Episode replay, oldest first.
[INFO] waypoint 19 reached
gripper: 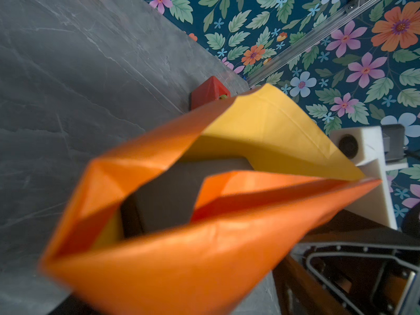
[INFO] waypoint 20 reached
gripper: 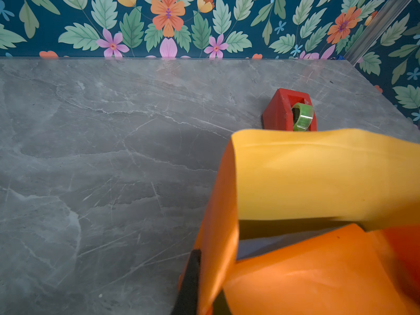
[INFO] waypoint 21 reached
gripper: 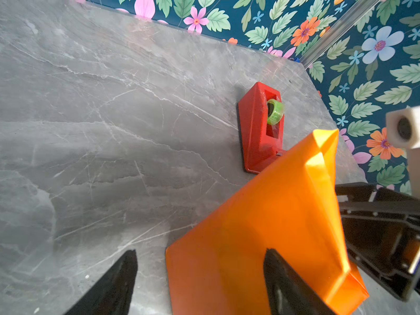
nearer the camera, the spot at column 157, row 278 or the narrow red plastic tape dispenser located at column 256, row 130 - The spot at column 157, row 278
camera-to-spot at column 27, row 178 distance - 0.179m
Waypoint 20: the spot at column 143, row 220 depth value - 0.222m
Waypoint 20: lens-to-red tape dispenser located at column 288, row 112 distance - 0.284m
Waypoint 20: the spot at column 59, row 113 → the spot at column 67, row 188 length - 0.135m
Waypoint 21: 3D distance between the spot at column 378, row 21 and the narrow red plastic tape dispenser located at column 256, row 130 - 0.554m
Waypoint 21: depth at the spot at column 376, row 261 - 0.136m
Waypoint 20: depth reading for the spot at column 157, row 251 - 0.208m
